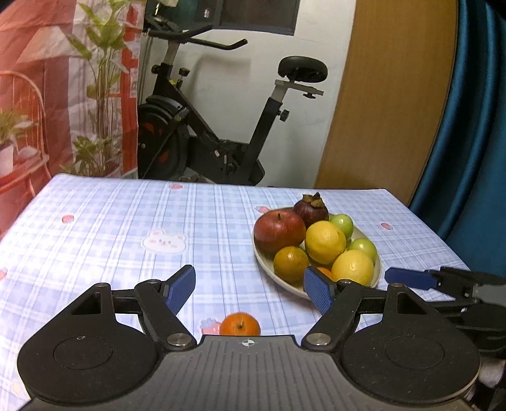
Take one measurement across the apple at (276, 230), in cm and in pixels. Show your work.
Actual span ≈ 6.8 cm
Endpoints: (254, 238), (303, 221)
Span in the image = sqrt((303 - 254)^2 + (238 - 221)^2) = 52 px
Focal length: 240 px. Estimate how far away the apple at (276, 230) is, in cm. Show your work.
Distance = focal length * actual span / span in the image = 240 * 6.8 / 52 = 31.4 cm
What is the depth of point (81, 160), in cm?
76.8
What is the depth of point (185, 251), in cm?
31.3
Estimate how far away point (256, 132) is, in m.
0.99
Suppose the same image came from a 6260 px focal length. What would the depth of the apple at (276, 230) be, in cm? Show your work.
Distance = focal length * actual span / span in the image = 6260 * 6.8 / 52 = 818.6 cm
